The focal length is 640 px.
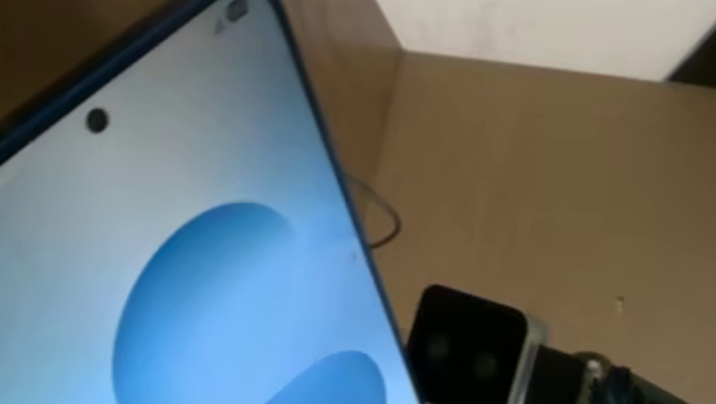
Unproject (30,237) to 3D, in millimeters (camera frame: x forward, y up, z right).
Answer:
(76, -4, -41)

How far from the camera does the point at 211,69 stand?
0.305 feet

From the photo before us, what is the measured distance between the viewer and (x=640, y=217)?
2.884 ft

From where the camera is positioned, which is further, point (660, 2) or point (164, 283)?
point (660, 2)

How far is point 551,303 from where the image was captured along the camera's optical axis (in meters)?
0.903

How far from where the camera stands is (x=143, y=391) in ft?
0.320

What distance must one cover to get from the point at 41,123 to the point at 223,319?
4.7 cm

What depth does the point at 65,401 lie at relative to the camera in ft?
0.281

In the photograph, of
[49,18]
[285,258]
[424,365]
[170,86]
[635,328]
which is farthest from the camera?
[635,328]

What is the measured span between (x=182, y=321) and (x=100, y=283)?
19 mm

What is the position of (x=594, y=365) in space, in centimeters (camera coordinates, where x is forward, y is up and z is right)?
(22.0, -5.4, 7.7)

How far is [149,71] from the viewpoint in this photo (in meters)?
0.085

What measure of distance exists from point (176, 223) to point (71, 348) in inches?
0.91

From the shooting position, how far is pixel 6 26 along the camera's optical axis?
0.250 meters

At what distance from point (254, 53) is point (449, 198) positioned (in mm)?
866

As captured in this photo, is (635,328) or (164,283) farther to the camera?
(635,328)

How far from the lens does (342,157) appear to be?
79.3cm

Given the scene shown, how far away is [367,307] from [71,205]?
0.078 meters

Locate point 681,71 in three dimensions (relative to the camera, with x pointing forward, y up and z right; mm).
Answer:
(849, 168, 410)

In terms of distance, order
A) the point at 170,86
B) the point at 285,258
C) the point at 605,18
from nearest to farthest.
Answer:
the point at 170,86 < the point at 285,258 < the point at 605,18

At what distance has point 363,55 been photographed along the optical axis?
788 mm

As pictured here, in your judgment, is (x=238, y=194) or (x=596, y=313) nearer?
(x=238, y=194)

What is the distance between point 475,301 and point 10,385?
17.1 centimetres
